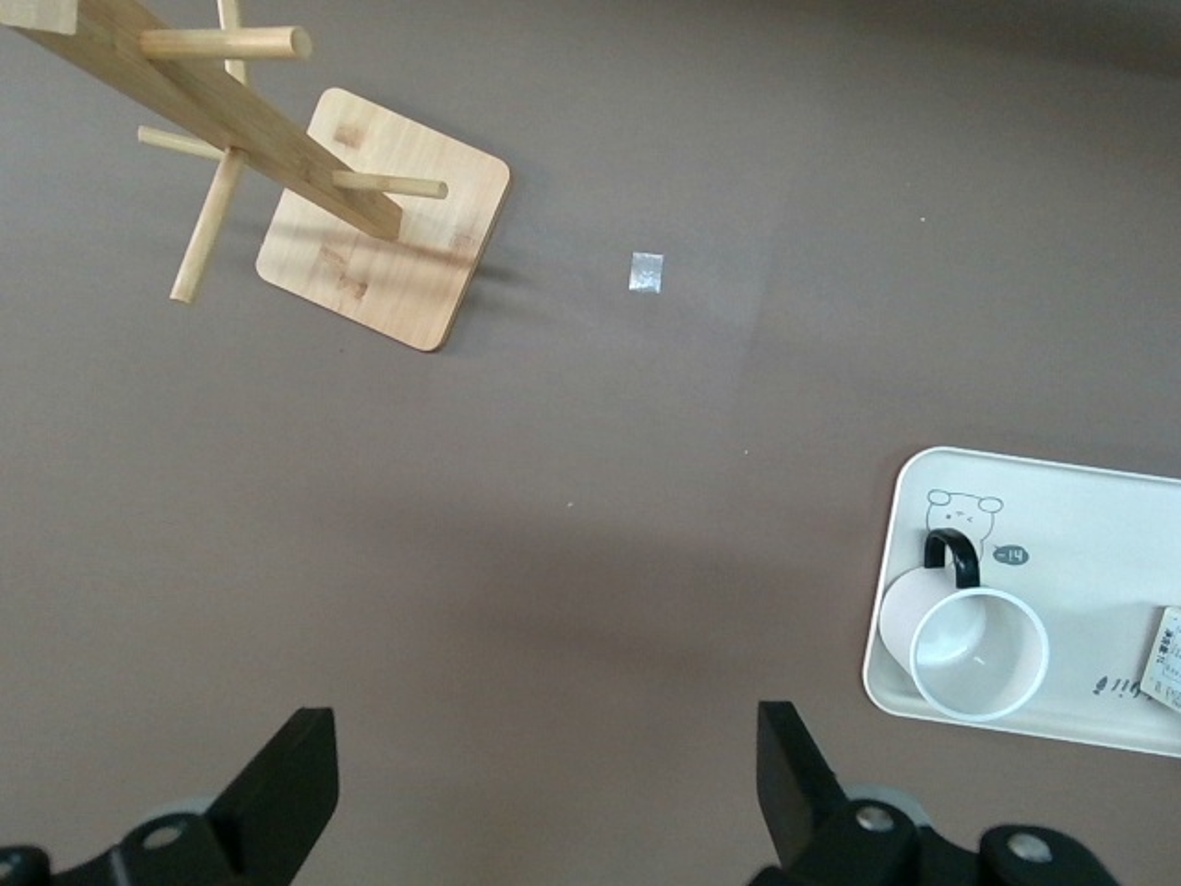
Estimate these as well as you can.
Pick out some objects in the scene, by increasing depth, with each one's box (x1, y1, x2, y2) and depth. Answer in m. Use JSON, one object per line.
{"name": "wooden mug rack", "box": [0, 0, 509, 351], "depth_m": 0.523}
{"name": "small silver square", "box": [629, 253, 664, 293], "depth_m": 0.557}
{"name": "white tray", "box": [864, 447, 1181, 757], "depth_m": 0.559}
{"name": "white mug", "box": [878, 530, 1050, 722], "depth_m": 0.560}

